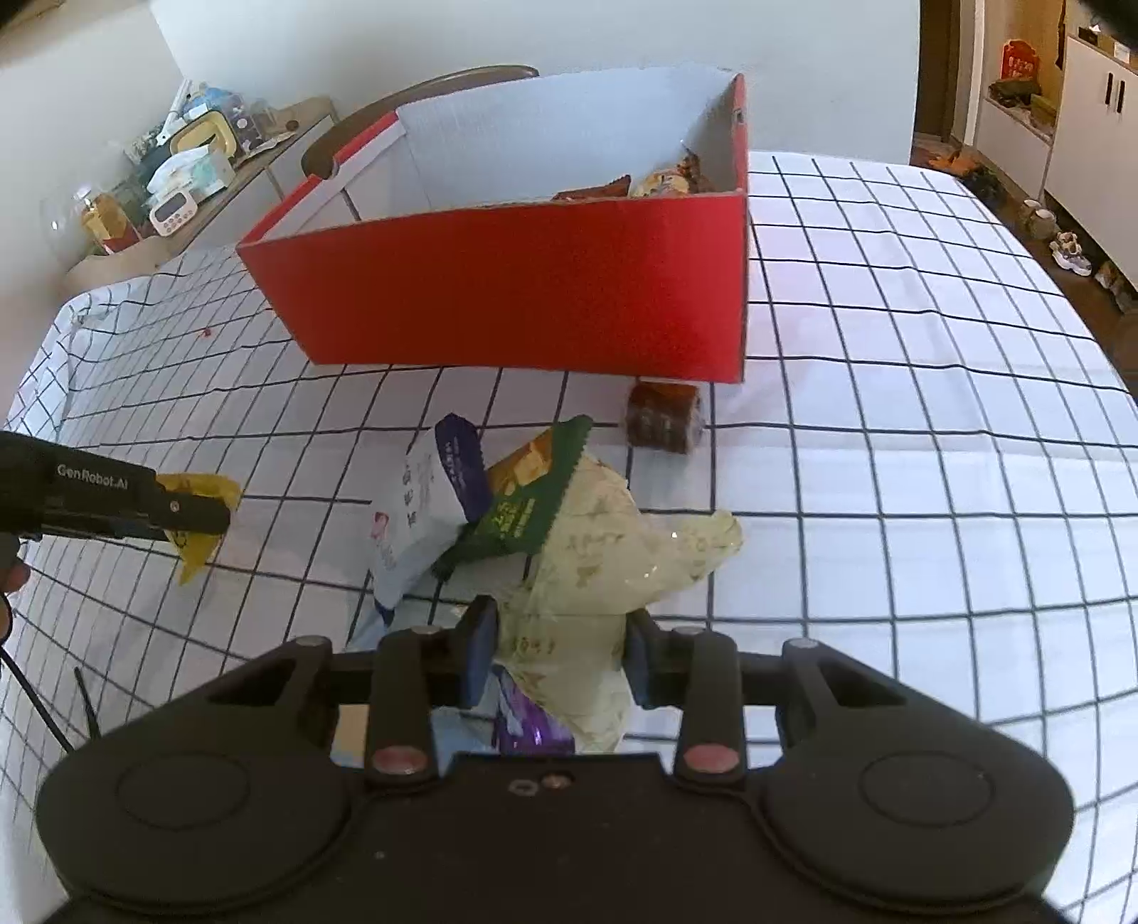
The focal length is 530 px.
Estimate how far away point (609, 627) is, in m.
0.12
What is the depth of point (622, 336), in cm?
24.0
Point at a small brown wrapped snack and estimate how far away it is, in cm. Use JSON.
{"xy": [666, 423], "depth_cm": 21.7}
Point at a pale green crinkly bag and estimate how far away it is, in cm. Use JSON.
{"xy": [612, 562], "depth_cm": 12.5}
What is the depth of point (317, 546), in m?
0.25
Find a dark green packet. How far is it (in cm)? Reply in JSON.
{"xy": [534, 498], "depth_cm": 14.7}
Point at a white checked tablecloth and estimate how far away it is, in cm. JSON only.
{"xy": [890, 498], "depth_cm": 19.9}
